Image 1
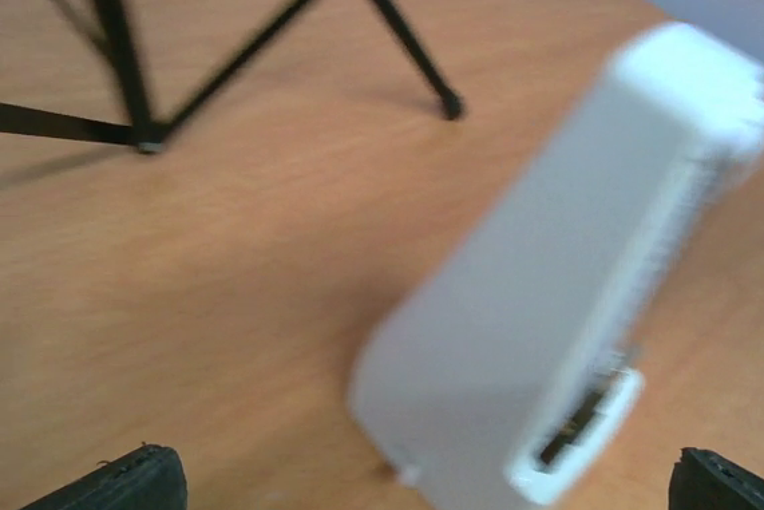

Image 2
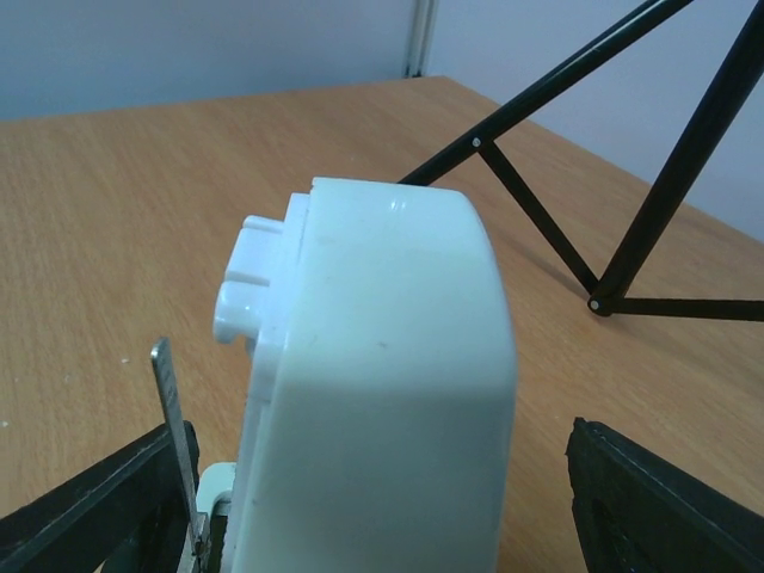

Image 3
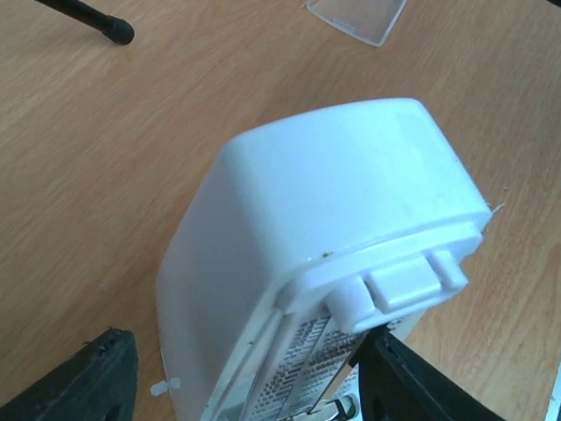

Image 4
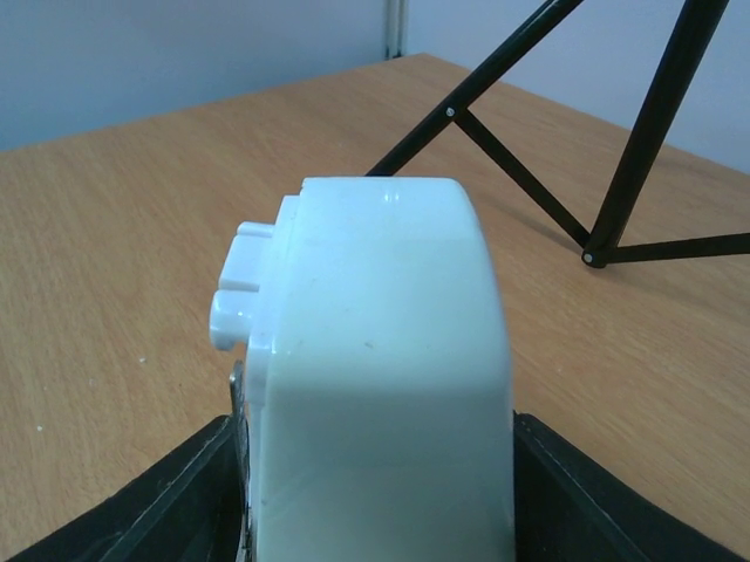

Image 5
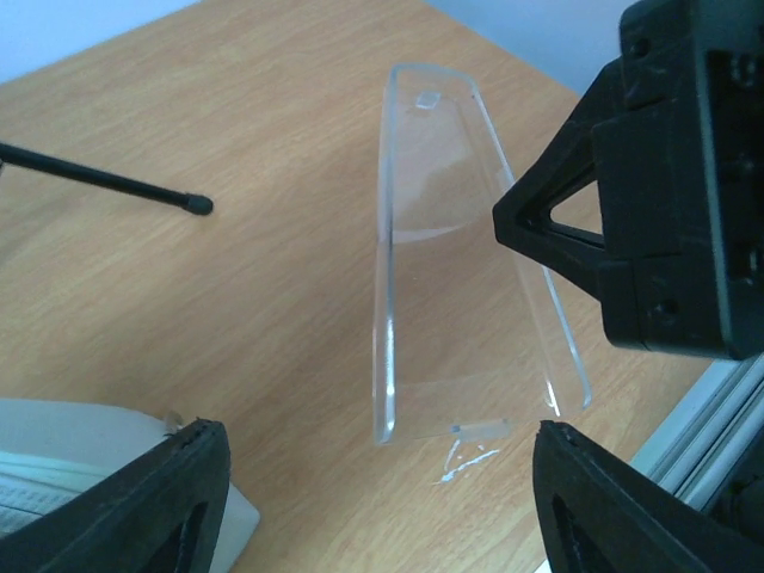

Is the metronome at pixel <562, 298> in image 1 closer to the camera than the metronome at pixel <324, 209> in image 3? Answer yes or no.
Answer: No
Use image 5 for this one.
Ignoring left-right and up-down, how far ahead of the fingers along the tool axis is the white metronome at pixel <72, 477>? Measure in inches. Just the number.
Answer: 2.1
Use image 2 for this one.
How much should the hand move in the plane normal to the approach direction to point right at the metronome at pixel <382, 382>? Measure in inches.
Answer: right by 0.0, then up by 1.7
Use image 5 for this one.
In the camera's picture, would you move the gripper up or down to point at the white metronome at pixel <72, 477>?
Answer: down
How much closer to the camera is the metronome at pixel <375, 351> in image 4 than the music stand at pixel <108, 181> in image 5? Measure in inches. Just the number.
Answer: 11.3
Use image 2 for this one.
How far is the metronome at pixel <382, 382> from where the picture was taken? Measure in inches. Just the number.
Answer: 1.8
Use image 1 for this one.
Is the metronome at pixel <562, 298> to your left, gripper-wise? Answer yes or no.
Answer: No
